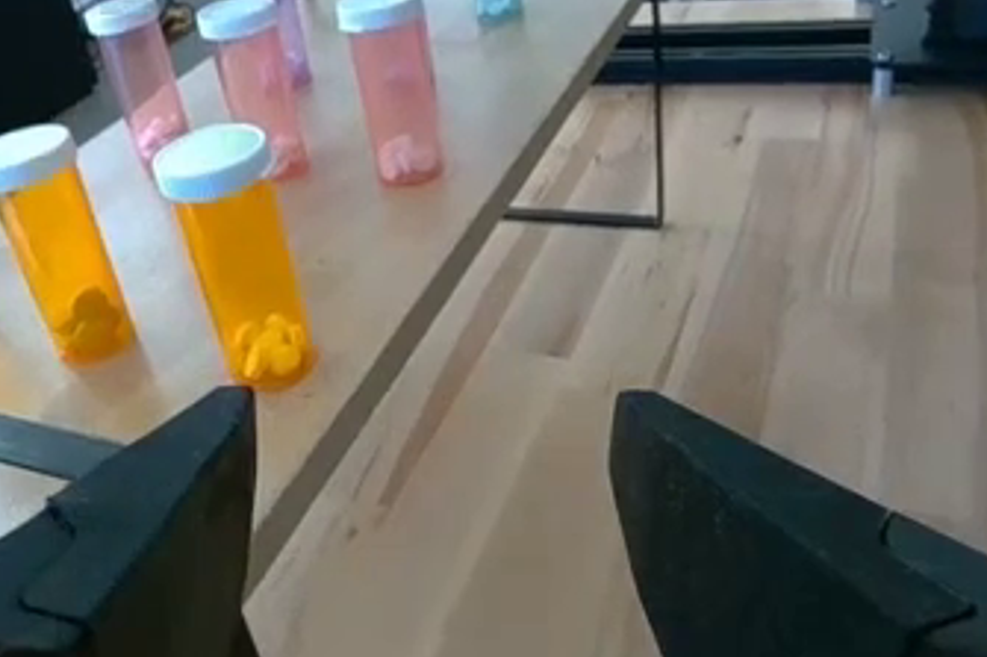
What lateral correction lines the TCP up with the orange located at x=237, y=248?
4.0 centimeters left
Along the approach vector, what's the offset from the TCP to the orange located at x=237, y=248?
11.0 centimeters
